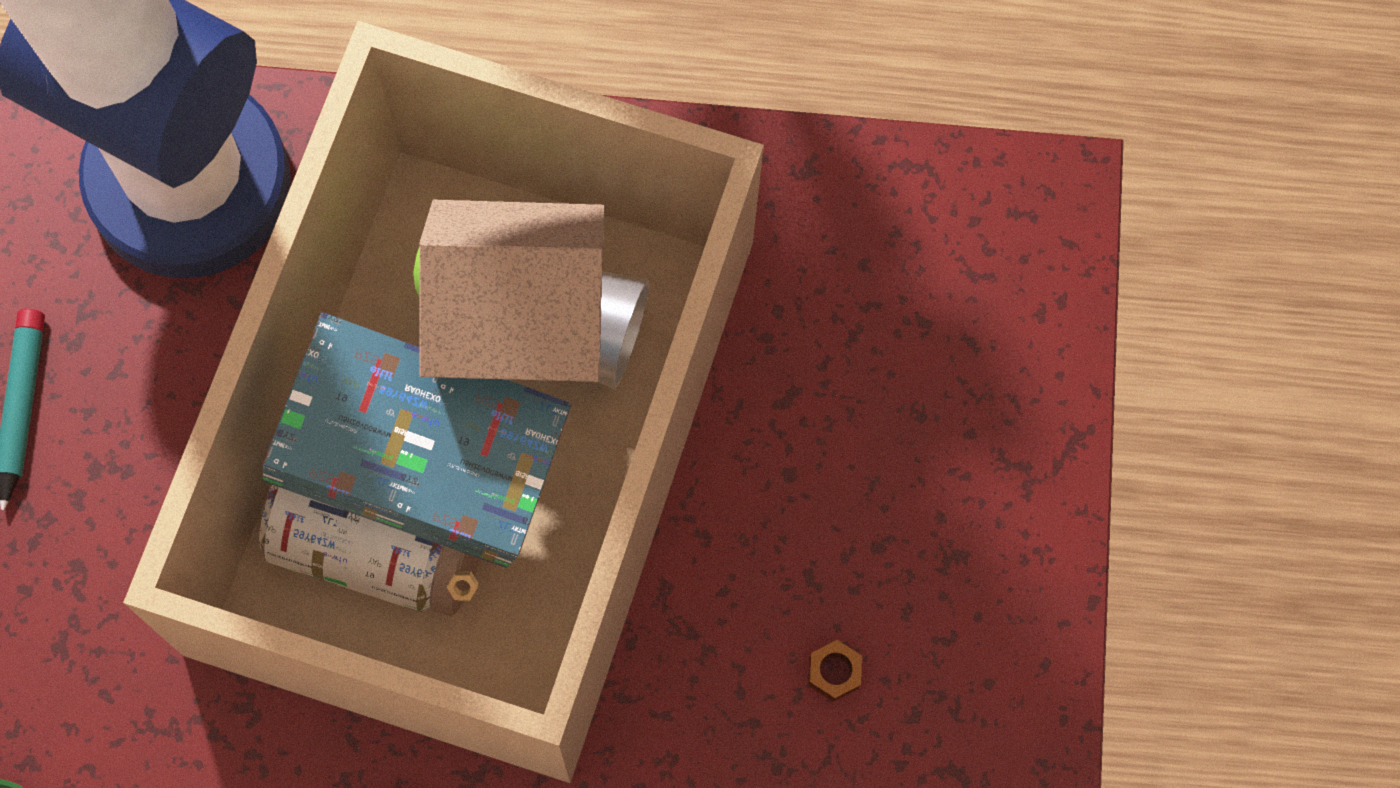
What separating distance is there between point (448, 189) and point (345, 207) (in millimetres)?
110

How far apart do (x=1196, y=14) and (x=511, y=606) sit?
1.45 metres

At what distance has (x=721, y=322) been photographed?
149.4cm

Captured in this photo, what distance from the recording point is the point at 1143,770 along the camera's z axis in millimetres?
2367

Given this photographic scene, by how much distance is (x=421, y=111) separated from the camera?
147.5 cm

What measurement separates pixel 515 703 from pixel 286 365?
0.26 metres

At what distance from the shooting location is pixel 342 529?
1.40m

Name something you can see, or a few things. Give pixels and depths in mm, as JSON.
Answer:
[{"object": "box", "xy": [414, 443], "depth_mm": 1341}, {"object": "marker", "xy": [19, 399], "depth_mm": 1490}]

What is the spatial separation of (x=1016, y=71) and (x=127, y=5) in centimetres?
151.5

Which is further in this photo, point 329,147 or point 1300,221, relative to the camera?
point 1300,221

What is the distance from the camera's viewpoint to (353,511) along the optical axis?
137.8cm

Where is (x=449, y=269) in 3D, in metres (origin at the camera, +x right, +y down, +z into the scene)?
(-0.141, -0.070, 1.291)

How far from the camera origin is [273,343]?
1390 mm

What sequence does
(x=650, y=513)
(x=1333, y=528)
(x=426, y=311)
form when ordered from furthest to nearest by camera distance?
(x=1333, y=528), (x=650, y=513), (x=426, y=311)

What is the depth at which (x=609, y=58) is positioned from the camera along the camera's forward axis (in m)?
2.58

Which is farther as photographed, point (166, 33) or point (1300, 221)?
point (1300, 221)

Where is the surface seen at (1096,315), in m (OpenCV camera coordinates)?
(0.265, -0.053, 1.538)

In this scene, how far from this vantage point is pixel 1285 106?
2.58 metres
